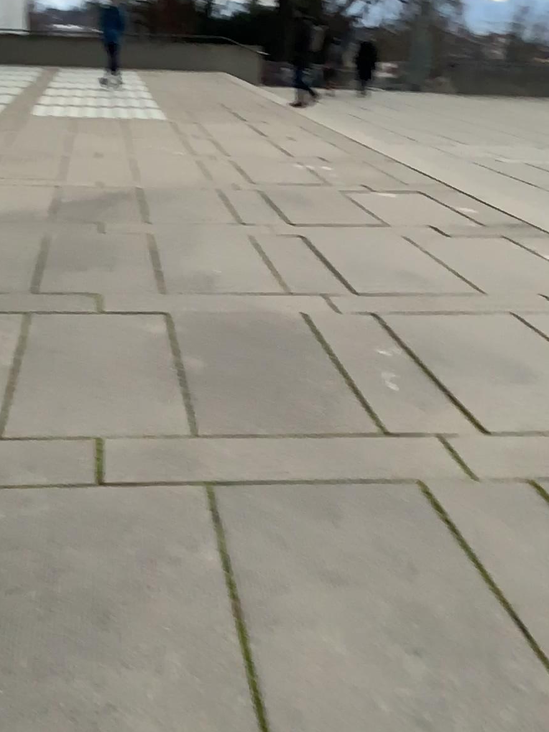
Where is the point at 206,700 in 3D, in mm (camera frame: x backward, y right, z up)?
(-2283, -157, -773)

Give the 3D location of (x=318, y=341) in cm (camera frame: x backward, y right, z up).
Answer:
(-482, 21, 12)

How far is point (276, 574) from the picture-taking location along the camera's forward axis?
2839mm

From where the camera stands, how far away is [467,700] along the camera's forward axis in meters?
2.37

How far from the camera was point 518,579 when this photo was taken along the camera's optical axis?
9.52ft

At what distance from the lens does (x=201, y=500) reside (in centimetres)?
327

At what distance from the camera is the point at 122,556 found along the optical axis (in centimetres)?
288

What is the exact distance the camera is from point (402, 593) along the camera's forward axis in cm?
279

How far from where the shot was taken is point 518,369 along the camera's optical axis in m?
4.63

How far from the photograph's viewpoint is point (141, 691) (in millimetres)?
2296

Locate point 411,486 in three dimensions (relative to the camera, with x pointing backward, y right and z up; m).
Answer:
(-3.45, 0.47, -0.42)

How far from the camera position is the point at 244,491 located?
3.35 meters
